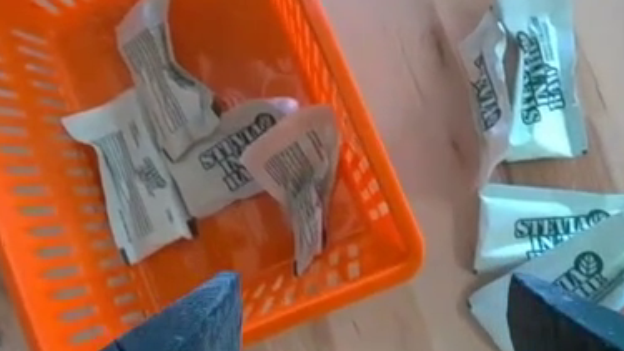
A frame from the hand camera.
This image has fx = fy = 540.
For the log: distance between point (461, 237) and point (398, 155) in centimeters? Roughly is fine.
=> 4 centimetres
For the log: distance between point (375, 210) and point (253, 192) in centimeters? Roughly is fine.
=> 5 centimetres
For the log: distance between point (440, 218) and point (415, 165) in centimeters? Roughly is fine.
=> 2 centimetres
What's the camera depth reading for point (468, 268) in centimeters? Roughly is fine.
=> 19 centimetres
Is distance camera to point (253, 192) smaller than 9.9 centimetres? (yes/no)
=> No
